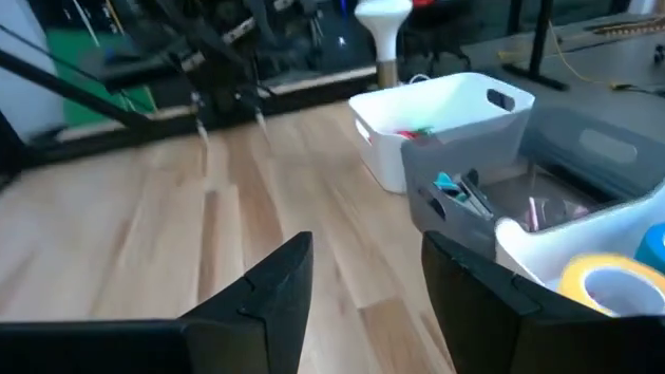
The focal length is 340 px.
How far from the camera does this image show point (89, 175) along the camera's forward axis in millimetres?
544

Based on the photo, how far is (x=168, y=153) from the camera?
1.895 ft

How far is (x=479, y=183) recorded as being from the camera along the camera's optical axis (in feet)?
1.27

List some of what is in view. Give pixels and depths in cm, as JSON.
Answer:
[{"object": "yellow roll", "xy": [603, 281], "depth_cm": 21.0}]

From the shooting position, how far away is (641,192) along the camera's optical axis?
0.29 m

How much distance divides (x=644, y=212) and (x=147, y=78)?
1.03 metres

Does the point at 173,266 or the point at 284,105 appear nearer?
the point at 173,266

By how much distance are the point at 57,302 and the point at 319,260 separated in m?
0.25

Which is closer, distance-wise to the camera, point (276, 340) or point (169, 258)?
point (276, 340)

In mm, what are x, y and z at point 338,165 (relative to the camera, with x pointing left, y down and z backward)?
(-8, -30, -473)

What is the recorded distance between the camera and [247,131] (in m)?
0.61

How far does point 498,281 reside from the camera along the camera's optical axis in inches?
2.75

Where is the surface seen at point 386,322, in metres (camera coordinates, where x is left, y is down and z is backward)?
(-0.042, 0.105, -0.263)

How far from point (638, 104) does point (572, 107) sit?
0.40m

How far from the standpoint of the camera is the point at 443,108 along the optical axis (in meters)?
0.50

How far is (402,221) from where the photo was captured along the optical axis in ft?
1.18

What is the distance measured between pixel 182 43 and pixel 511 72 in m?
3.30

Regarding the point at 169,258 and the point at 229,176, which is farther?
the point at 229,176
